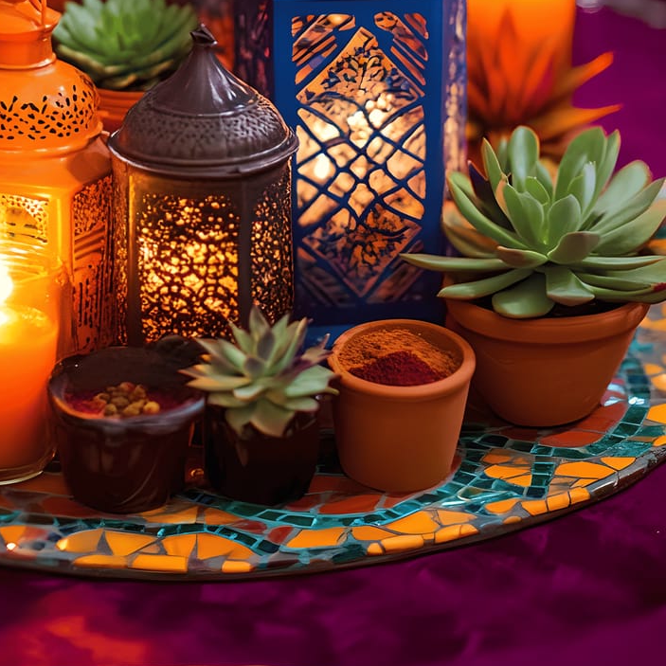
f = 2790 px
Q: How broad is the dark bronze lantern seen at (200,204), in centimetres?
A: 7.9
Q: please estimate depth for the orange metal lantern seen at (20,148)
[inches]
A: 51.1
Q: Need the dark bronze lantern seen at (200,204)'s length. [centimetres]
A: 13.7
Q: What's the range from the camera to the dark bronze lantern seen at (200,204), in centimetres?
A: 126.5
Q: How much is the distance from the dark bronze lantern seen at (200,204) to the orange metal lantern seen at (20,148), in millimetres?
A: 93
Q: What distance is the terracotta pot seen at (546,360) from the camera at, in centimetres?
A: 129.2
